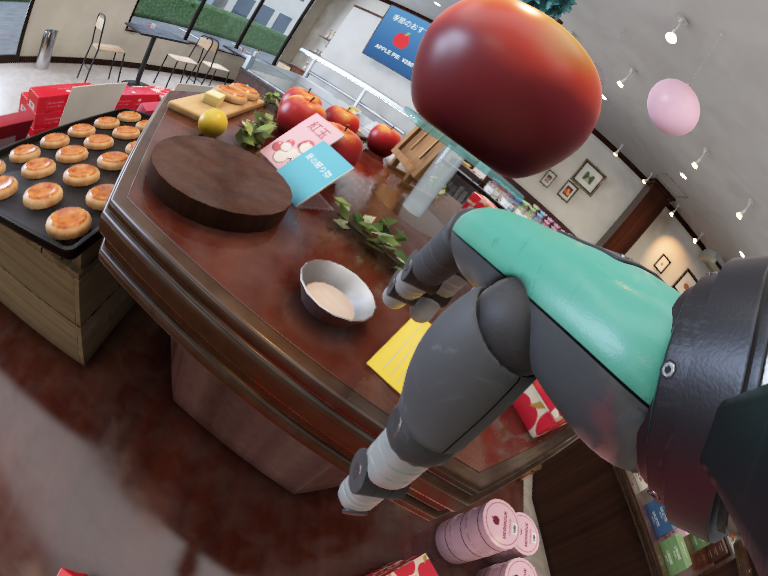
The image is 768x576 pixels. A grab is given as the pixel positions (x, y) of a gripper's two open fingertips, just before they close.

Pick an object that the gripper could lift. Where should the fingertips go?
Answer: [[289, 272], [371, 328]]

